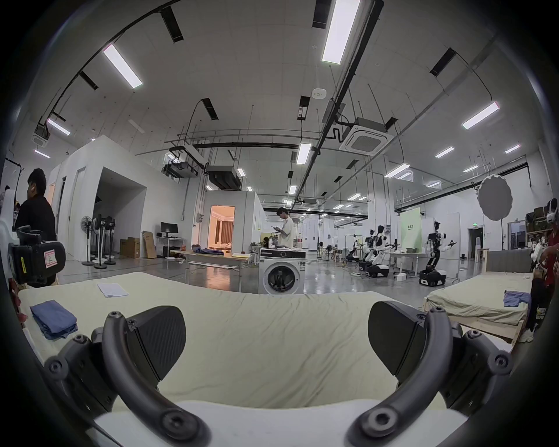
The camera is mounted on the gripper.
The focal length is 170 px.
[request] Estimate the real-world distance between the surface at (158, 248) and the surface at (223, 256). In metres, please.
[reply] 4.92
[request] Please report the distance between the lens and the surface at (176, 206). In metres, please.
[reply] 6.04
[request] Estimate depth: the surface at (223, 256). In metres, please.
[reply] 1.85
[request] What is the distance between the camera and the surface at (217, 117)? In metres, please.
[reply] 5.14
